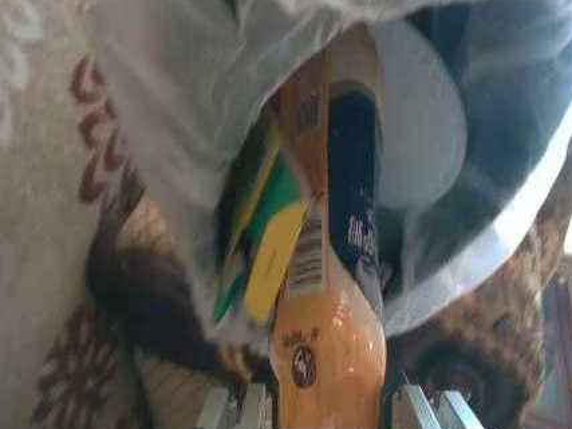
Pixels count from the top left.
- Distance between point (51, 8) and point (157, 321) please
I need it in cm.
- approx 33.5 cm
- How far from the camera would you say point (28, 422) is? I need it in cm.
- The depth is 61.9 cm.
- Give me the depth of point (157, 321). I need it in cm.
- Point (157, 321) sits about 65.3 cm away.
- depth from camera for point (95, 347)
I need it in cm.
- Depth: 72.9 cm.
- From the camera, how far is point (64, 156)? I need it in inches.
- I'd estimate 23.5 in.
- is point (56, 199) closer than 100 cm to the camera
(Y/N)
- Y
